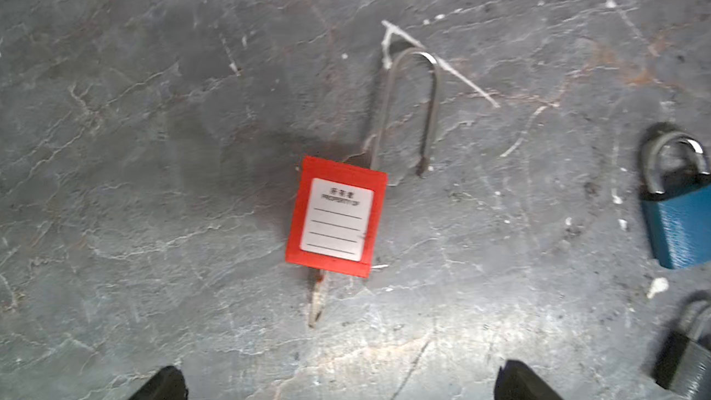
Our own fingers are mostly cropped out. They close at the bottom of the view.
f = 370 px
What's the range from the camera to the long-shackle red padlock at (x=340, y=190)? Report lengths in cm. -> Approx. 16.3 centimetres.
Is the separation between the shackle at (x=414, y=50) and the tool tip below 20 centimetres? Write 1 for yes and 0 for no. -> 1
Give the along-axis distance from the fingertip plane to the black padlock at (x=692, y=371). Report lengths in cm. -> Approx. 6.3 centimetres.
Do we move right or left to line up with the black padlock at (x=692, y=371)? -> Right.
In the eye-in-hand camera, how far vertically is the long-shackle red padlock at (x=340, y=190) from the gripper's approach line? Report lengths in cm. -> 1.0 centimetres up.
